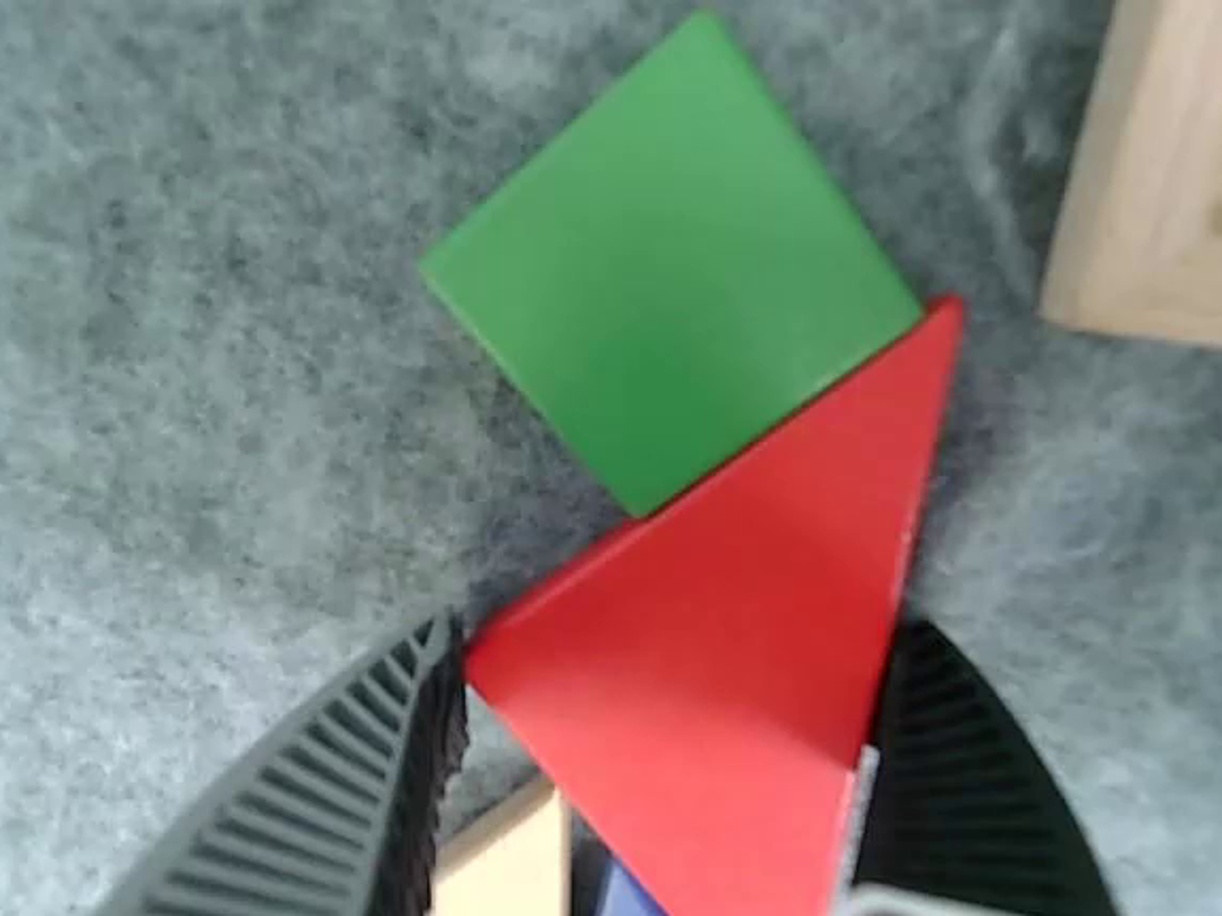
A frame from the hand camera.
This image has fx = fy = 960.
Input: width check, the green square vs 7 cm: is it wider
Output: no
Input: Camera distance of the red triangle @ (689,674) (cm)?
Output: 12.0 cm
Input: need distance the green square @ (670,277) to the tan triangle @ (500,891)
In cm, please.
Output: 8.8 cm
